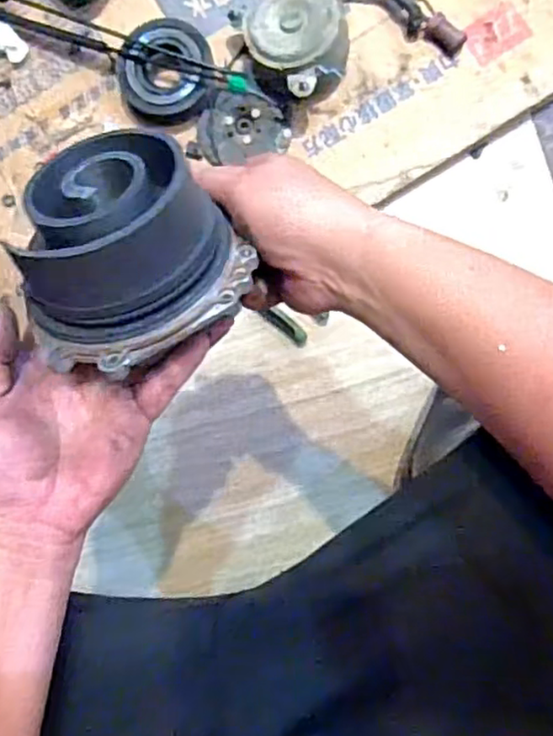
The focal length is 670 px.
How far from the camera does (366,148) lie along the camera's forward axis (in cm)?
73.1

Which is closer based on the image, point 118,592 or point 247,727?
point 247,727

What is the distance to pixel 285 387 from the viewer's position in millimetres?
742

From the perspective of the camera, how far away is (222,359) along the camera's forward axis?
76.5 cm

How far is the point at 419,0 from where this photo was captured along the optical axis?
0.706m

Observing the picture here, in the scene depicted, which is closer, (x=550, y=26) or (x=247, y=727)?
(x=247, y=727)

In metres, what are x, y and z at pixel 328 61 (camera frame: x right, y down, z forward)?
(0.052, -0.311, 0.667)

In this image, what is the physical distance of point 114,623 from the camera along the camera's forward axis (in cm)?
37.2

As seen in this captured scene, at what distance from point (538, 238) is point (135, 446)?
21.88 inches

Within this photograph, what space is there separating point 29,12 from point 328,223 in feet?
2.042

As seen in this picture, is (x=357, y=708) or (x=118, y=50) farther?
(x=118, y=50)

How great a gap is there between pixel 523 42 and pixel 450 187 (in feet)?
0.540

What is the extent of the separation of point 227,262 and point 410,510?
166 millimetres

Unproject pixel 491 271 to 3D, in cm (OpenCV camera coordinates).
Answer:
(9.6, -4.4, 30.5)

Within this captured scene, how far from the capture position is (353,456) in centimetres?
75.1

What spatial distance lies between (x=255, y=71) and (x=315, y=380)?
0.355 metres

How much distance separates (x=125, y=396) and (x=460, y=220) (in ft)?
1.653

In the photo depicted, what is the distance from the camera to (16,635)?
319 millimetres

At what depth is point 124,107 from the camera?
0.743 m

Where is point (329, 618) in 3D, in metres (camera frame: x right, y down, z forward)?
(0.028, 0.134, 0.367)

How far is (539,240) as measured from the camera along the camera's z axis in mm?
738
